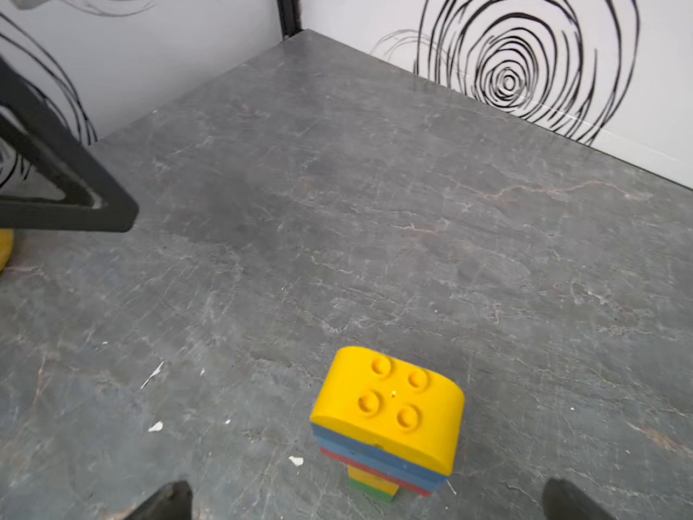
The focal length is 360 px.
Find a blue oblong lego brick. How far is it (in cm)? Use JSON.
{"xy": [393, 471], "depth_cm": 17.1}
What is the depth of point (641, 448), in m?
0.29
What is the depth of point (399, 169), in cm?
46.3
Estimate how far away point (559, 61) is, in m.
0.49
